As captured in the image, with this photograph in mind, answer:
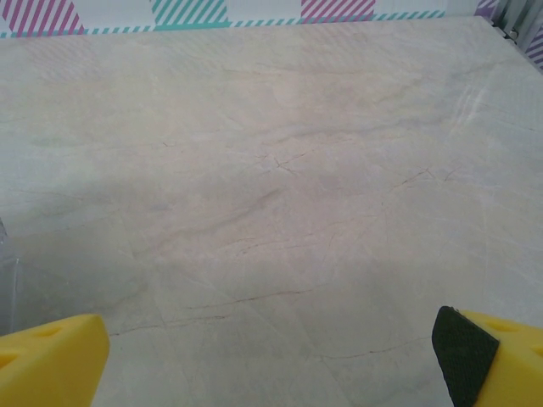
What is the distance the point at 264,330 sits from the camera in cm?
15.8

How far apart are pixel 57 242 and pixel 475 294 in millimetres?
231

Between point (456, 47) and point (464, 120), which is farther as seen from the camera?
point (456, 47)

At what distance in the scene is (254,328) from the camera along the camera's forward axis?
15.9 cm

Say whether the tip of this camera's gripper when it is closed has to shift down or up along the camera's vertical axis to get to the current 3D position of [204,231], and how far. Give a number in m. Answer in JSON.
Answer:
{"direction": "up", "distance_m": 0.020}

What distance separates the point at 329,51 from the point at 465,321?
1.010 feet

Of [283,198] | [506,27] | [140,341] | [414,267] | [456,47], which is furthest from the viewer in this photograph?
[506,27]

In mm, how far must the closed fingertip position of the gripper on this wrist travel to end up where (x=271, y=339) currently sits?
69

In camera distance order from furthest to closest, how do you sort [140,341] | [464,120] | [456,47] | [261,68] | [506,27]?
[506,27] → [456,47] → [261,68] → [464,120] → [140,341]

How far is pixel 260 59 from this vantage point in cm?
32.0

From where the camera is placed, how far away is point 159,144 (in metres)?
0.245

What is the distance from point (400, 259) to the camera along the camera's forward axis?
180 mm

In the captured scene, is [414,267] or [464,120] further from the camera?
[464,120]

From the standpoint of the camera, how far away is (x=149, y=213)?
205mm

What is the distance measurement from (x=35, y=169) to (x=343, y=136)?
0.222 m

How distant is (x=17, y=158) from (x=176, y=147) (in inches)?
4.58

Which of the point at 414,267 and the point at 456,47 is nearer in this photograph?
the point at 414,267

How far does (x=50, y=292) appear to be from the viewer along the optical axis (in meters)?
0.174

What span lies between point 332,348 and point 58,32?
0.441 meters

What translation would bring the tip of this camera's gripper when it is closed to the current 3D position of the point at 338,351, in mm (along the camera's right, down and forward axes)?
(31, 32, 58)

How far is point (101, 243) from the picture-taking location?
0.192 metres

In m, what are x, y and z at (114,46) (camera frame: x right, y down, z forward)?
(-0.159, -0.165, 0.345)

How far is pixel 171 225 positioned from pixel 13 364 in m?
0.137

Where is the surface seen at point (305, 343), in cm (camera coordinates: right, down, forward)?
(1.7, 6.4, 15.4)

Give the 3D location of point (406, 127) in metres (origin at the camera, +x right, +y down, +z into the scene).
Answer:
(0.105, -0.058, 0.251)

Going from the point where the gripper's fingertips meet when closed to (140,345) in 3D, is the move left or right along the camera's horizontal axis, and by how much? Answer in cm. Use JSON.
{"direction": "left", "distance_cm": 6.1}

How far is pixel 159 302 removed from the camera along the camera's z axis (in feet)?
0.553
